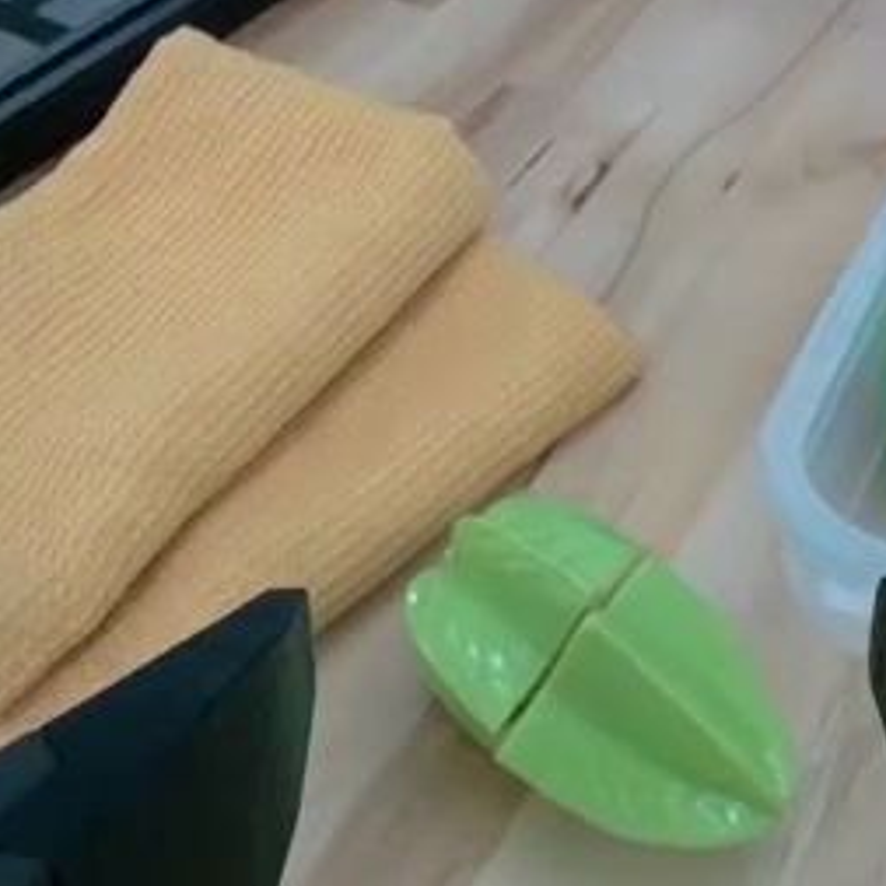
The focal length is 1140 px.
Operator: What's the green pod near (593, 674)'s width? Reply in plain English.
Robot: roughly 4.6 centimeters
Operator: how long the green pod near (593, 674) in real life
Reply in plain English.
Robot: 7.6 centimeters, roughly.
